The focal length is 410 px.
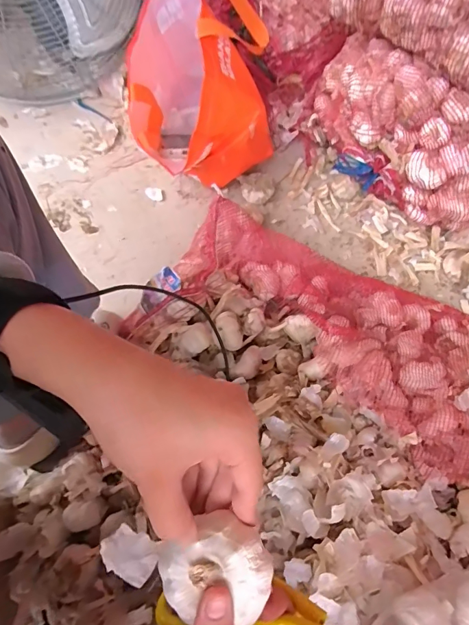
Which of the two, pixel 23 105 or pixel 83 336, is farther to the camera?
pixel 23 105

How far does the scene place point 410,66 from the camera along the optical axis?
574 mm

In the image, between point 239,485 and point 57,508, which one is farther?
point 57,508

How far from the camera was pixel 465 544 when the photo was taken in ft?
1.30

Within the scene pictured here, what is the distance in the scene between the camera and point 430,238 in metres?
0.71

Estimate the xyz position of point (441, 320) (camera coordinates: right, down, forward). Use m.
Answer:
(0.339, 0.014, 0.640)

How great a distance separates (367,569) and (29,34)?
3.625ft

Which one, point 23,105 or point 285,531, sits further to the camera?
point 23,105

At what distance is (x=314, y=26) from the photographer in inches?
30.41

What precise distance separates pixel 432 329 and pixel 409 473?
0.907 ft

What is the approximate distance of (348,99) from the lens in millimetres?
634

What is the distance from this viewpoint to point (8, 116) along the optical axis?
903mm

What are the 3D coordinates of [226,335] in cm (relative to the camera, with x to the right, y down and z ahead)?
(-1.0, 3.5, 60.0)

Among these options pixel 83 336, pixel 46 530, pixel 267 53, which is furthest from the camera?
pixel 267 53

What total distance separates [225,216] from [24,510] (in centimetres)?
52.1

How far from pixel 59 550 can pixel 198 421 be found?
1.448 feet

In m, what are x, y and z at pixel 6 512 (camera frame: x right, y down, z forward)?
(-0.297, 0.264, 0.551)

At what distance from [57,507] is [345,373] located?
1.423 feet

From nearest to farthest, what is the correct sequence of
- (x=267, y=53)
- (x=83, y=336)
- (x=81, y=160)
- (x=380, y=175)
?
1. (x=83, y=336)
2. (x=380, y=175)
3. (x=267, y=53)
4. (x=81, y=160)

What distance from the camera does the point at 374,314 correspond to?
2.011 feet

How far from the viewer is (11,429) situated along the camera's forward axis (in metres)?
0.56

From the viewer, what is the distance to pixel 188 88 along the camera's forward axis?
0.84 metres

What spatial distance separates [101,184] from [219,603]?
786 millimetres
